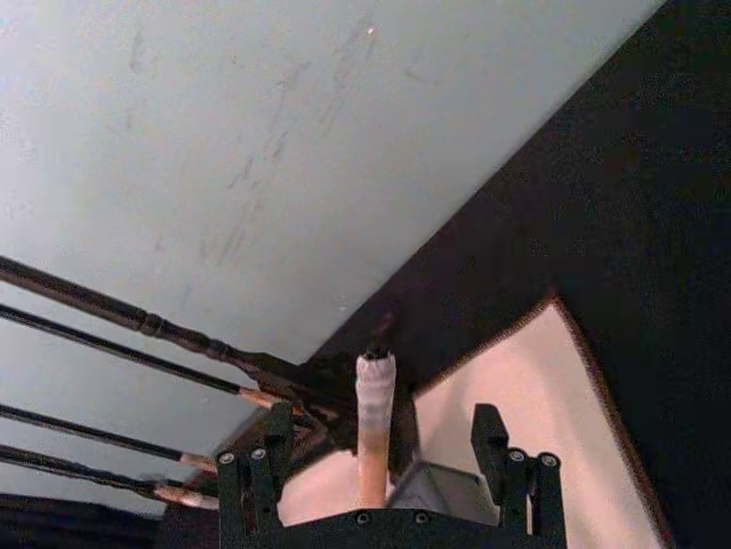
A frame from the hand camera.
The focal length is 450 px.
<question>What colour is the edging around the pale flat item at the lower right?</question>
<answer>Dark brown</answer>
<question>Please tell me the depth of the point at (331, 374) as seen from the camera. (Unit: centimetres) Tell me briefly.</question>
<answer>I'd estimate 32.0 cm.</answer>
<question>Checking: how far is the point at (254, 410) from my camera right now? (Unit: centimetres) Tell me briefly.</question>
<answer>Close to 68.4 cm.</answer>
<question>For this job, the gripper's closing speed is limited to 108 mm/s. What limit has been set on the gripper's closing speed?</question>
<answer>The gripper's closing speed is limited to 108 mm/s.</answer>
<question>Guess how far the point at (41, 448) is from the lens. (Unit: centimetres) Tell me briefly.</question>
<answer>77.1 cm from the camera.</answer>
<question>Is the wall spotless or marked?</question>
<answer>The wall is marked with several dark scuffs.</answer>
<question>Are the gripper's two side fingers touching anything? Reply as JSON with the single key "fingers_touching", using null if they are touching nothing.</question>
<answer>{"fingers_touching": null}</answer>
<question>farther from camera: the spot at (374, 413) or the point at (345, 334)? Tell me briefly.</question>
<answer>The point at (345, 334) is further away.</answer>
